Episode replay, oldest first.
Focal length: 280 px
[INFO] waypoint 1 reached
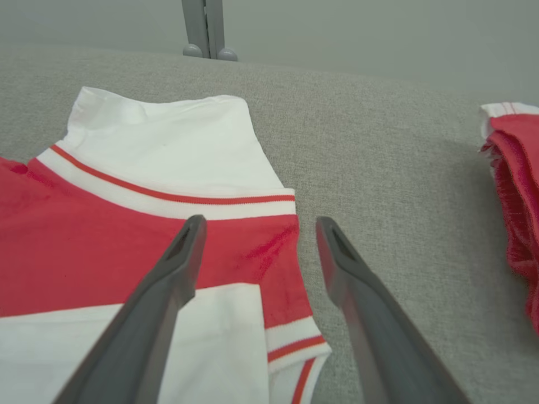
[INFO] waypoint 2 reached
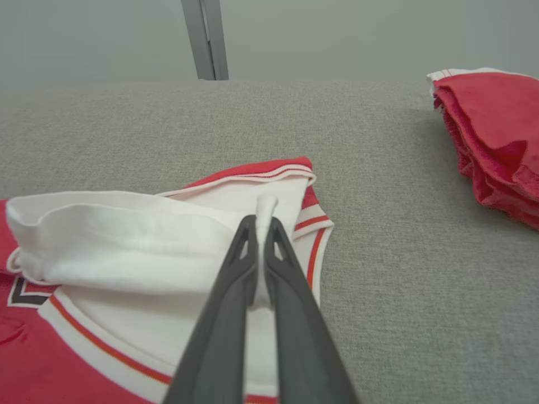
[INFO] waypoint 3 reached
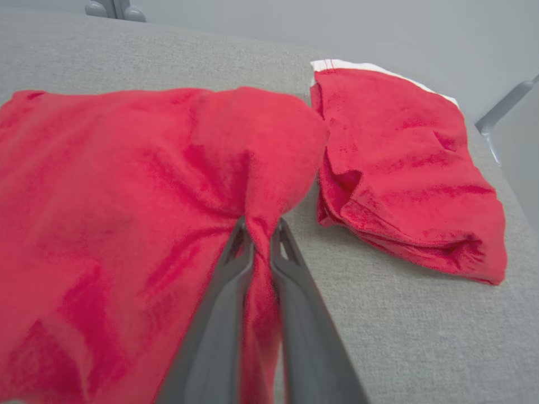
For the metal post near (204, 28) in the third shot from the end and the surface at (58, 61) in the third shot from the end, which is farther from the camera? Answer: the metal post near (204, 28) in the third shot from the end
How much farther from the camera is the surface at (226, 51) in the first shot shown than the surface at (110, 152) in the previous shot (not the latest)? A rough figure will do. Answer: 299 millimeters
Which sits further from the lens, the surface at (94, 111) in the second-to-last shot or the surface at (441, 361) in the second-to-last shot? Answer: the surface at (94, 111) in the second-to-last shot
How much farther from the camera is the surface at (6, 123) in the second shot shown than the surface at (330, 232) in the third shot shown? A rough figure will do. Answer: 101 millimeters
